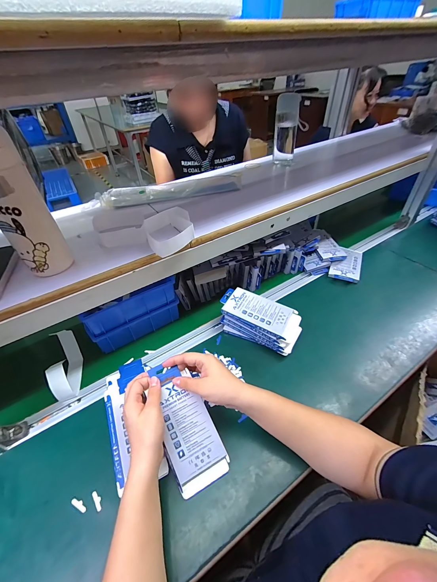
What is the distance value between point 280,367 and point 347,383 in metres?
0.13

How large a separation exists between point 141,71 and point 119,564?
1.805 ft

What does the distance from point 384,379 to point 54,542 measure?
58.5 cm

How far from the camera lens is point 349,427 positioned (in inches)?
14.14

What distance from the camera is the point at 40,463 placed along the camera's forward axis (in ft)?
1.33

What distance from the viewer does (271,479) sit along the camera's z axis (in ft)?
1.24

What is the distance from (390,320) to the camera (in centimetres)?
58.0

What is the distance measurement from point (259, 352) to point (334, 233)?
1.30 meters

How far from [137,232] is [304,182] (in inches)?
35.22

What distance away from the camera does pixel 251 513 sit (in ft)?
1.16

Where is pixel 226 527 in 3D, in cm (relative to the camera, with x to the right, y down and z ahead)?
(1.1, 32.6, 34.5)

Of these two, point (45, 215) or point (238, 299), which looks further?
point (238, 299)

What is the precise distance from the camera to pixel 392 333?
0.56 m

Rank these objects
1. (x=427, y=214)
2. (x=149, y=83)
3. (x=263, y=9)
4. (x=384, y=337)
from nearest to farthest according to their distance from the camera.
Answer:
(x=149, y=83)
(x=263, y=9)
(x=384, y=337)
(x=427, y=214)

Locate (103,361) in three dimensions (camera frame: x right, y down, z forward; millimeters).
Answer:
(-251, 154, 547)

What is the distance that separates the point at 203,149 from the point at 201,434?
1.00m

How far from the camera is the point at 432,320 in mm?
577

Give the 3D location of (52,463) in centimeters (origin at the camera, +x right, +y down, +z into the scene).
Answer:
(-26.7, 27.9, 40.4)

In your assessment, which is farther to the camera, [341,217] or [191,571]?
[341,217]

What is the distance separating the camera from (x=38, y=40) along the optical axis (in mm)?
199

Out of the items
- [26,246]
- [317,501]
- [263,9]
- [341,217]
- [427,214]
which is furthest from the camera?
[341,217]

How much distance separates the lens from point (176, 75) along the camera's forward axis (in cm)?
30.3

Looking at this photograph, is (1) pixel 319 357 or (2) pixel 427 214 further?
(2) pixel 427 214
